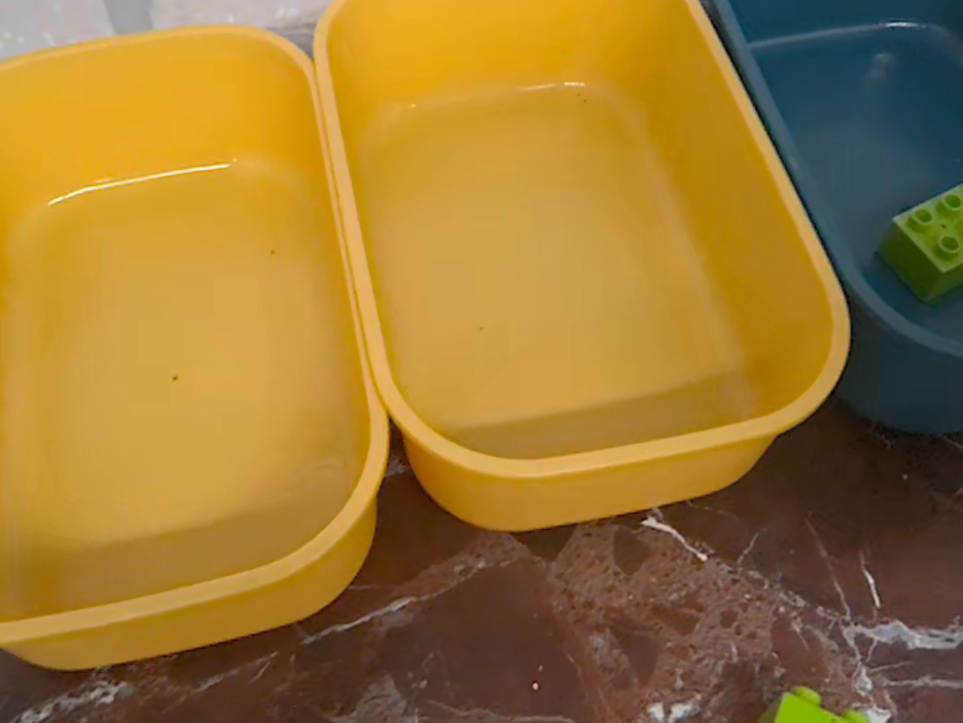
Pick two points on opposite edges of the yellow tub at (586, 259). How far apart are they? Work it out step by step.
Physical size ≈ 17.9 cm
Opposite edges: (354, 272), (790, 183)
Size in the image = √((790 − 354)² + (272 − 183)²) = 445 px
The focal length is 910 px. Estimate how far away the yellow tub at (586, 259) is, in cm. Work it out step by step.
Depth = focal length × physical size / size in the image = 910 × 17.9 / 445 = 36.6 cm
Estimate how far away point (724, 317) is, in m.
0.38
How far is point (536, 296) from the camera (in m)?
0.39
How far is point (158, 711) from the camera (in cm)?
31.7
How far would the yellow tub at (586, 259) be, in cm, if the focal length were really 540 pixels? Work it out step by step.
Depth = focal length × physical size / size in the image = 540 × 17.9 / 445 = 21.7 cm
